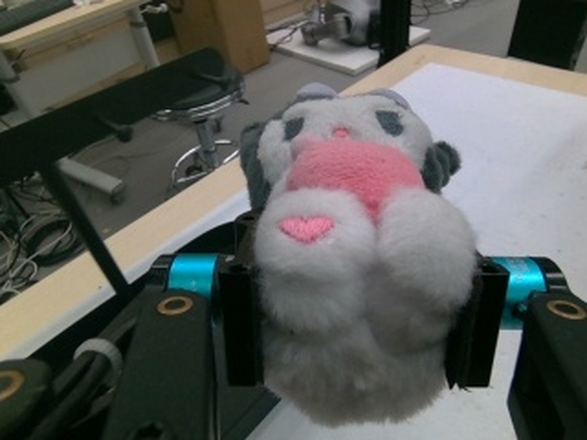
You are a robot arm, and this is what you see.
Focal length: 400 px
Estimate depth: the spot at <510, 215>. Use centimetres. About 38.5 cm.
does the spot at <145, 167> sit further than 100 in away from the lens No.
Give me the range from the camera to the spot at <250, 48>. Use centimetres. About 230.0 cm.
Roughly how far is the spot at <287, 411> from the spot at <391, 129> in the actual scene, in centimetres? About 24.3 cm.
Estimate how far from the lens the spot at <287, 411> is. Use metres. About 0.277 m.
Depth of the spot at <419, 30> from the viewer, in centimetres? About 248.9 cm.
